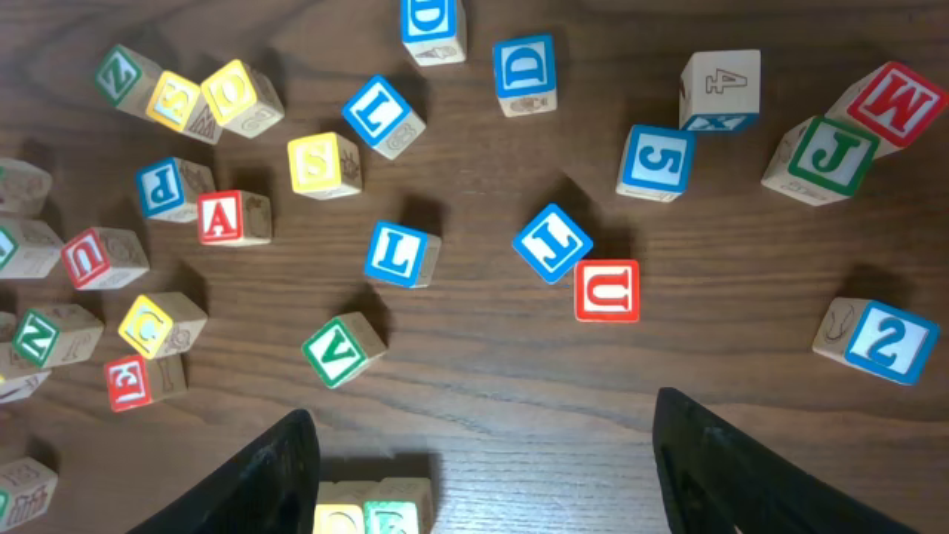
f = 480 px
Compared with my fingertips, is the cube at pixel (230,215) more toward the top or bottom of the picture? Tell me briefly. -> The cube at pixel (230,215) is nearer the top of the picture than the fingertips.
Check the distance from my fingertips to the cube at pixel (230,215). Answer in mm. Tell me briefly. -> 238 mm from the fingertips.
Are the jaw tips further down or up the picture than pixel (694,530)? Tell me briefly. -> The jaw tips are further up in the picture.
